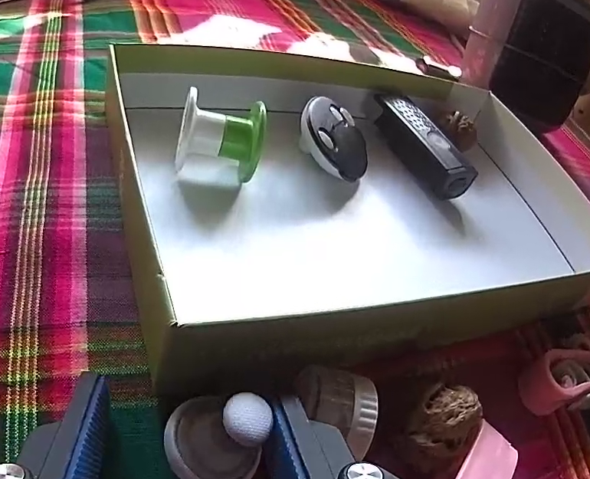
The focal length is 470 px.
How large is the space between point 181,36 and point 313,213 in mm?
169

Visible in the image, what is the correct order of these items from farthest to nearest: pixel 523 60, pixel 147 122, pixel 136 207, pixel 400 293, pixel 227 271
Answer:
pixel 523 60
pixel 147 122
pixel 400 293
pixel 227 271
pixel 136 207

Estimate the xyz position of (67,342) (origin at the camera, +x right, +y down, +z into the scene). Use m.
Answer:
(-0.066, 0.030, 0.124)

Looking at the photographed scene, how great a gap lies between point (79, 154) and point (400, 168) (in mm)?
159

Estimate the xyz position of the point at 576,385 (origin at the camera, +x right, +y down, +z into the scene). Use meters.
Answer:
(0.124, 0.058, 0.170)

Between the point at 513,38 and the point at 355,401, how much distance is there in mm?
312

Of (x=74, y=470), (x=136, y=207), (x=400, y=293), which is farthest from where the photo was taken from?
(x=400, y=293)

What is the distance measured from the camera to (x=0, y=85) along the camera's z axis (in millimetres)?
198

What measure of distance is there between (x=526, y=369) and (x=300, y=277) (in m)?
0.103

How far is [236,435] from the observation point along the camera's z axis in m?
0.099

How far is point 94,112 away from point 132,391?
13.9cm

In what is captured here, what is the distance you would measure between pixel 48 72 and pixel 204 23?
13.1cm

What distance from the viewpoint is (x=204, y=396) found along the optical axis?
11.8cm

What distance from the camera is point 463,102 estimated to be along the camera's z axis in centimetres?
28.8

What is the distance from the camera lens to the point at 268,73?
0.225 m

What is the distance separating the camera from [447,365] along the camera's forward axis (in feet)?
0.552

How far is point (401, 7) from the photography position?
20.55 inches

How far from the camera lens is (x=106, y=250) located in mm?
151

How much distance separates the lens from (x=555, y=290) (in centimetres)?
17.4

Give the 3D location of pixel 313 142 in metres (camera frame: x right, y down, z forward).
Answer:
(0.008, -0.041, 0.198)

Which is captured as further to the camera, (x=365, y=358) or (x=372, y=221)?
(x=372, y=221)

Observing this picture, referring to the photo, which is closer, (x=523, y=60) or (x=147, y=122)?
(x=147, y=122)
